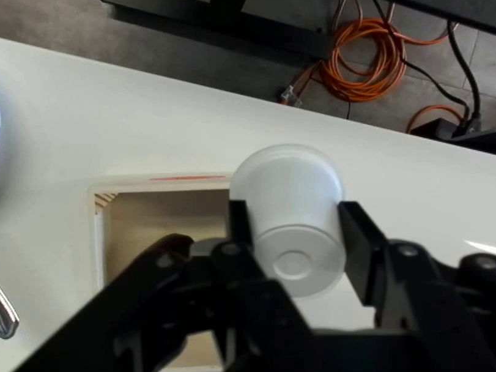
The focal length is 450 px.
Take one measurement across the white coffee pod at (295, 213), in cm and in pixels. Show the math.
Physical size ≈ 5.8 cm
Edge pixels: (266, 147), (328, 289)
Size in the image = √((328 − 266)² + (289 − 147)²) = 155 px
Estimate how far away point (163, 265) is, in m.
0.12
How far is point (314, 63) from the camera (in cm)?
110.4
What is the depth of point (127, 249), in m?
0.36
